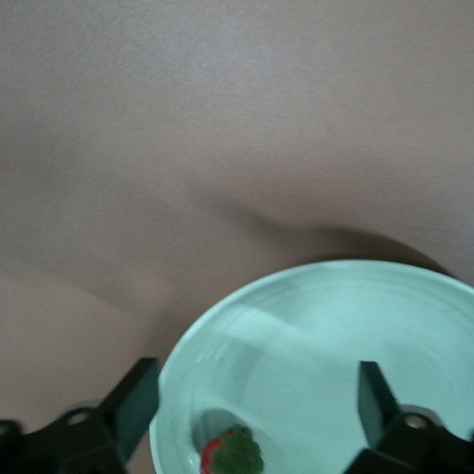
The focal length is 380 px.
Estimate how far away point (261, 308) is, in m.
0.183
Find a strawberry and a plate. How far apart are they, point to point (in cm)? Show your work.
Strawberry: pixel (232, 453), depth: about 19.2 cm
Plate: pixel (267, 362), depth: about 19.8 cm
Gap across the image: about 4.8 cm
Depth gap = 19.8 - 19.2 = 0.6 cm
Straight-line distance = sqrt(gap across the image^2 + depth gap^2) = sqrt(4.8^2 + 0.6^2) = 4.8 cm
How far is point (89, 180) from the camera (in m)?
0.185
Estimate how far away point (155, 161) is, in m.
0.180
